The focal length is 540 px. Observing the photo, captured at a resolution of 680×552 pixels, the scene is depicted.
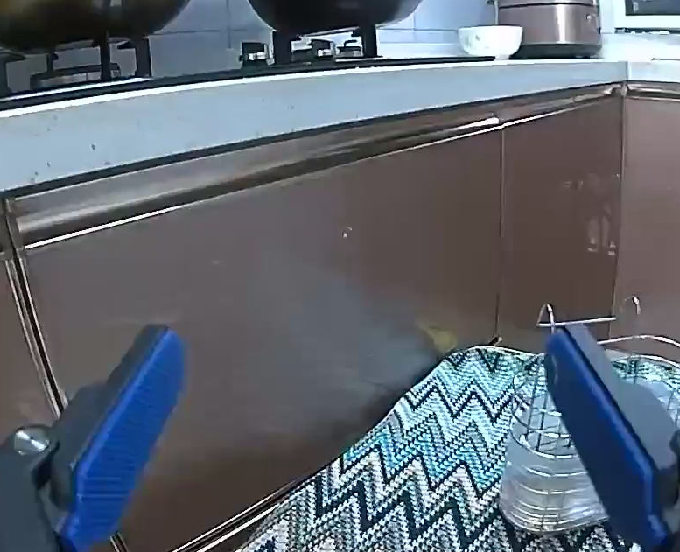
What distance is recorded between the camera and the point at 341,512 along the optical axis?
16.86 inches

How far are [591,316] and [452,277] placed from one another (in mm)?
630

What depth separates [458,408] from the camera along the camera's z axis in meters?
0.553

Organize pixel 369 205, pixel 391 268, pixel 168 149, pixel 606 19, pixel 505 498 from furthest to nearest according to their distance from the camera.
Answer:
pixel 606 19 > pixel 391 268 > pixel 369 205 > pixel 505 498 > pixel 168 149

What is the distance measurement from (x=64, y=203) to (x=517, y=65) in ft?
1.849

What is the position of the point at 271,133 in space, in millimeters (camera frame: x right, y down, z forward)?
(-52, -105, 389)

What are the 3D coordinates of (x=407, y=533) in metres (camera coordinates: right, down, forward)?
(0.051, 0.211, 0.399)

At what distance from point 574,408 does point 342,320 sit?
15.85 inches

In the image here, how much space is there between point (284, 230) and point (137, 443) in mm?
335

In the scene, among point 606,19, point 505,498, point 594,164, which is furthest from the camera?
point 606,19

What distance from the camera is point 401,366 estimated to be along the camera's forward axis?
59.4cm

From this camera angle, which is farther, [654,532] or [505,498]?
[505,498]

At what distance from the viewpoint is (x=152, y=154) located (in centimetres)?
32.7

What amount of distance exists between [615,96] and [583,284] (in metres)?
0.402

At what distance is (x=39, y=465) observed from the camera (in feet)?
0.257

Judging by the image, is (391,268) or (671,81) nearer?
(391,268)

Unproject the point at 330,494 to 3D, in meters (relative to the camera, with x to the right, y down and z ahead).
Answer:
(-0.010, 0.193, 0.445)

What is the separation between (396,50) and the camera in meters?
1.290

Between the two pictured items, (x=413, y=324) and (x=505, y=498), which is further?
(x=413, y=324)

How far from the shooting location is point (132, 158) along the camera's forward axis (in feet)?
1.042

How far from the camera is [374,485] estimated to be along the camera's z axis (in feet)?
1.493

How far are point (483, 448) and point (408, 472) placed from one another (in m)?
0.079

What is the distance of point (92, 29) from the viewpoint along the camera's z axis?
0.489m
